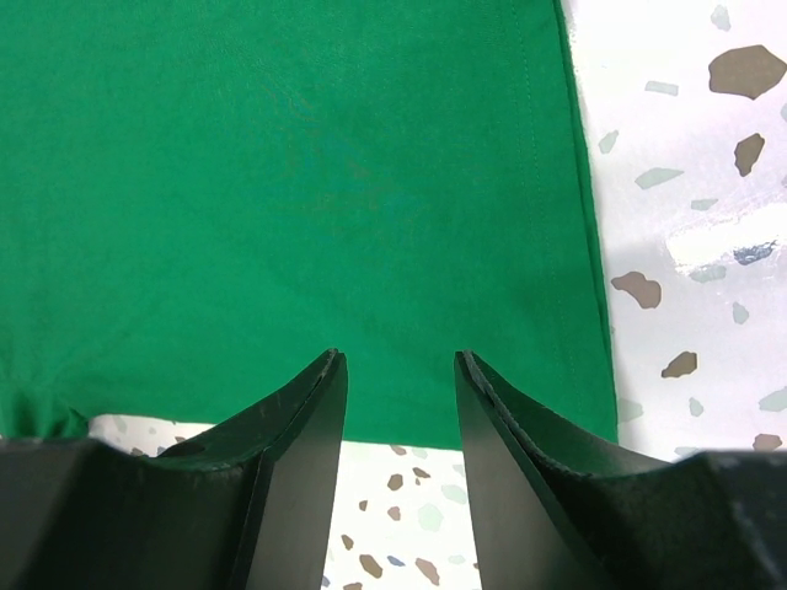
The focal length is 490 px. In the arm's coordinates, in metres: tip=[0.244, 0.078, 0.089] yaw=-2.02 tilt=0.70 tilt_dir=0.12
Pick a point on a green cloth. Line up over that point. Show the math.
Green cloth: at (247, 187)
Spot straight below the gripper: (473, 295)
Error right in the picture ≈ -0.119 m
Error up in the picture ≈ 0.045 m
Picture right, in the arm's axes = (cos(yaw), sin(yaw)) = (cos(-2.02), sin(-2.02)) = (-0.434, -0.901)
Picture up, in the arm's axes = (-sin(yaw), cos(yaw)) = (0.901, -0.434)
Move = error right × picture right + error up × picture up = -0.119 × (-0.434, -0.901) + 0.045 × (0.901, -0.434) = (0.092, 0.088) m
Goal = tip + move = (0.244, 0.078) + (0.092, 0.088) = (0.336, 0.166) m
Distance to move = √(0.092² + 0.088²) = 0.127 m
Lined up before moving (within 0.02 m)? 0.127 ≥ 0.02, so no
